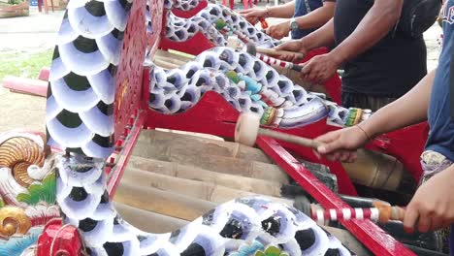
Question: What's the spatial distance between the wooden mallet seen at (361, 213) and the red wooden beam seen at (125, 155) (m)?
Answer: Around 0.68 meters.

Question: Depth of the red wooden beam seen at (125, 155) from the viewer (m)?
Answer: Around 2.18 meters.

